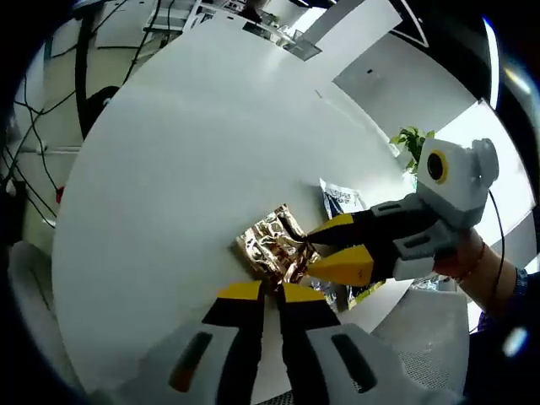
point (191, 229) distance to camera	11.4 cm
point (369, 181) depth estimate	35.2 cm
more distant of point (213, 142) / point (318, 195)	Point (318, 195)
